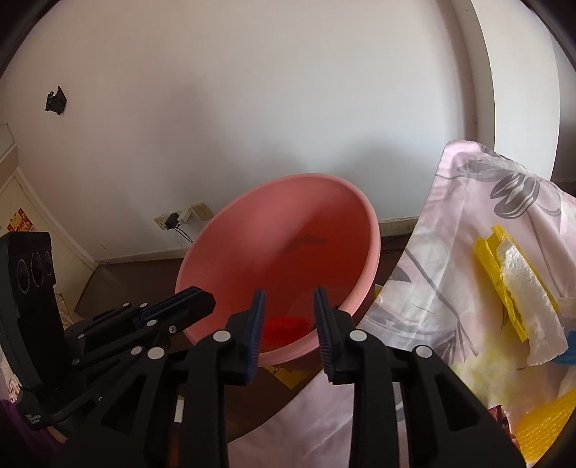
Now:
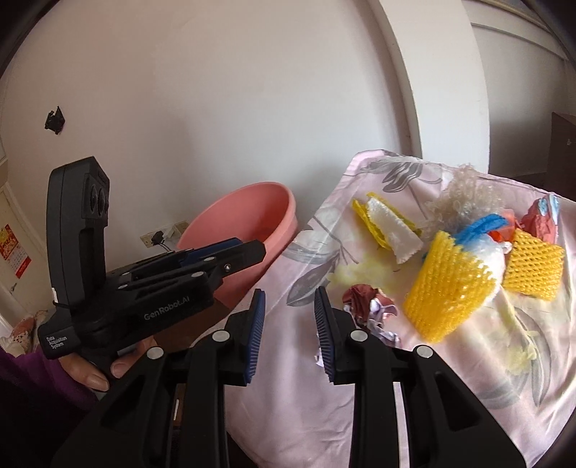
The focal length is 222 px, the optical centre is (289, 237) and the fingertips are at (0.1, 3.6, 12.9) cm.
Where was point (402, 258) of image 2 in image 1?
[539, 361]
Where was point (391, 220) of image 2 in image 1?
[537, 295]
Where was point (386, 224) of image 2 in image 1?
[529, 299]
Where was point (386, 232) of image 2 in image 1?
[526, 313]
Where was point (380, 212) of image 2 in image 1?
[521, 274]
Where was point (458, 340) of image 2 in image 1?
out of view
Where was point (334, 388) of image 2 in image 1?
out of view
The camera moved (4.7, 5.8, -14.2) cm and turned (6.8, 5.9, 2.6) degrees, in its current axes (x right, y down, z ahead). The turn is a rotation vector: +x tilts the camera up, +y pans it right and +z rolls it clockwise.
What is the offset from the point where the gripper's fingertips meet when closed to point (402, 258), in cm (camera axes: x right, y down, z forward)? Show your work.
Match in image 1: (539, 361)
Lens distortion: too large to triangulate
Depth by eye ≈ 19.6 cm
Right of the camera ≈ 11.0 cm
Down from the camera ≈ 2.0 cm
From the fingertips = (right, down, depth) − fingertips = (11.0, 2.0, 19.6) − (0.1, 3.6, 12.9) = (10.9, -1.6, 6.7) cm
Between the fingers? no
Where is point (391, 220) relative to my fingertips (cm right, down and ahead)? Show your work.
Match in image 1: (537, 295)
Lens distortion: too large to triangulate
Depth by eye ≈ 22.3 cm
Right of the camera ≈ 11.2 cm
Down from the camera ≈ -1.8 cm
From the fingertips = (right, down, depth) − fingertips = (11.2, -1.8, 22.3) − (0.1, 3.6, 12.9) = (11.1, -5.4, 9.4) cm
Between the fingers? no
